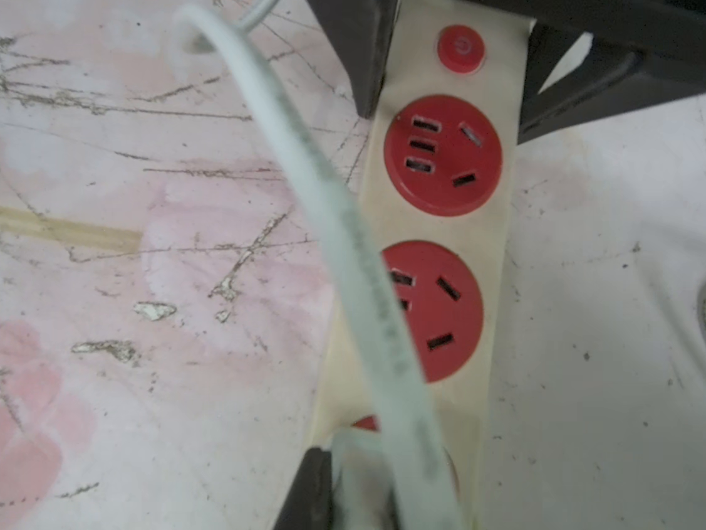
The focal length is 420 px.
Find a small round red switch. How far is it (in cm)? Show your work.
Position in the image: (460, 43)
Edges: (437, 49), (484, 49)
Size in the image = 484 - 437 = 47 px
Actual size: about 1.5 cm
Depth = focal length * actual size / size in the image = 420 * 1.5 / 47 = 13.4 cm
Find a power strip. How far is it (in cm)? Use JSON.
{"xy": [426, 72], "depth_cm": 13.3}
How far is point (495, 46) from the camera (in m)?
0.138
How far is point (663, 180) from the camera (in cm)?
17.1
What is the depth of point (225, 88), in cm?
16.2
